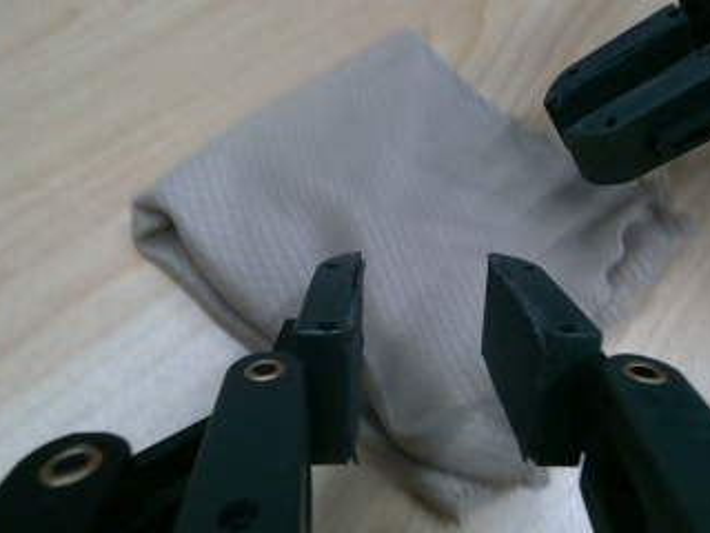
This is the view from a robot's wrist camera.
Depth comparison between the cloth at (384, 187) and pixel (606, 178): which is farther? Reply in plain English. From the camera's viewpoint, the farther of the cloth at (384, 187) and pixel (606, 178) is the cloth at (384, 187).
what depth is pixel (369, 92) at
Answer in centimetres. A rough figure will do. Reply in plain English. The estimated depth of pixel (369, 92) from the camera is 18 centimetres.
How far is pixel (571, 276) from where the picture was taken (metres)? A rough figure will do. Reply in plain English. The depth of pixel (571, 276) is 0.15 metres.
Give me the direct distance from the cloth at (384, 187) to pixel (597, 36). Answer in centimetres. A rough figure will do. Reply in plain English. Going straight from the cloth at (384, 187) to pixel (597, 36) covers 14 centimetres.
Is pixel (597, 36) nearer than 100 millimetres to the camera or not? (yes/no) No.
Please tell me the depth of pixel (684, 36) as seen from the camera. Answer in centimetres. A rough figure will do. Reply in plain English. The range from the camera to pixel (684, 36) is 13 centimetres.
